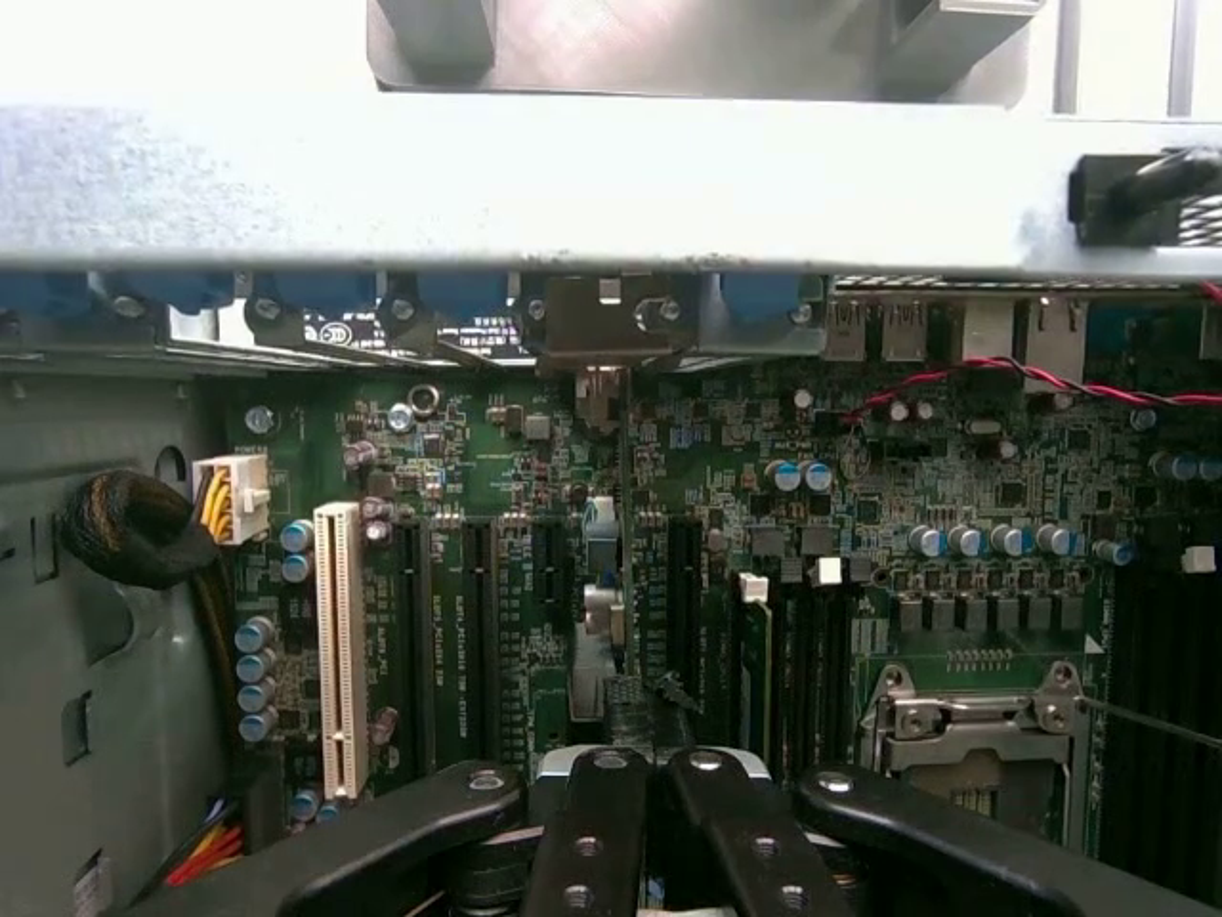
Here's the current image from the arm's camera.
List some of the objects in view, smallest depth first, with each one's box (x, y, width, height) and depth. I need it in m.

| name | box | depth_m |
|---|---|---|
| black cable bundle | [59, 470, 182, 287] | 0.164 |
| white power connector | [193, 453, 78, 93] | 0.210 |
| white PCI slot | [313, 502, 56, 298] | 0.212 |
| blue capacitor | [279, 520, 34, 34] | 0.218 |
| blue capacitor | [281, 554, 32, 31] | 0.218 |
| blue capacitor | [235, 615, 40, 38] | 0.220 |
| blue capacitor | [235, 650, 42, 34] | 0.221 |
| blue capacitor | [766, 460, 36, 33] | 0.221 |
| blue capacitor | [237, 678, 38, 35] | 0.222 |
| blue capacitor | [239, 707, 40, 36] | 0.222 |
| blue capacitor | [802, 462, 30, 31] | 0.222 |
| blue capacitor | [290, 789, 31, 32] | 0.225 |
| green computer motherboard | [225, 359, 976, 491] | 0.227 |
| blue capacitor | [949, 525, 34, 33] | 0.228 |
| blue capacitor | [907, 525, 38, 35] | 0.228 |
| blue capacitor | [989, 525, 42, 33] | 0.229 |
| blue capacitor | [1149, 451, 50, 30] | 0.231 |
| blue capacitor | [1199, 457, 23, 26] | 0.231 |
| blue capacitor | [1094, 541, 42, 26] | 0.232 |

